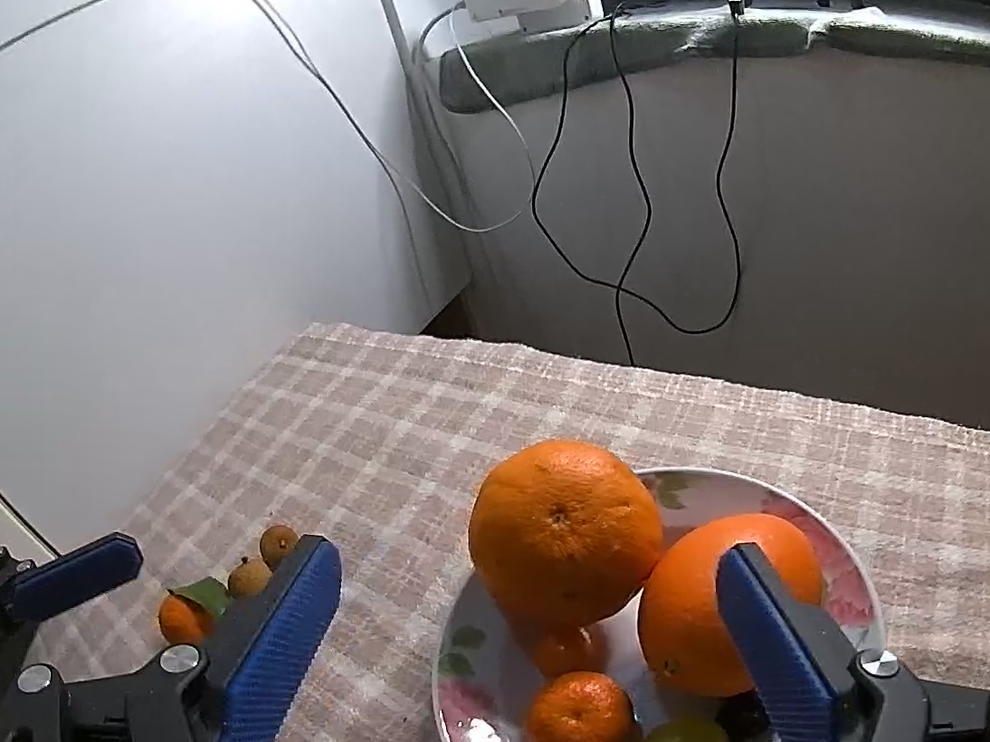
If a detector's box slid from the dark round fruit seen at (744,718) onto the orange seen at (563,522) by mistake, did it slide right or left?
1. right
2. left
2.
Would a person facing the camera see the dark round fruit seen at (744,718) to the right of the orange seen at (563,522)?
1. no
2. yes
1.
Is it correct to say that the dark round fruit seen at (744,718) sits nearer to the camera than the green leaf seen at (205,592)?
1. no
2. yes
2.
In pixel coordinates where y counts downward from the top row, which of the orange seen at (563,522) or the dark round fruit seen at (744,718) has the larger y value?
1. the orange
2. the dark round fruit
2.
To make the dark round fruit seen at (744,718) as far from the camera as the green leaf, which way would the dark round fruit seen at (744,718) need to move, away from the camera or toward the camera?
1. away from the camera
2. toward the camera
1.
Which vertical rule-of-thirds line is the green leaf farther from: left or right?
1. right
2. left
1.
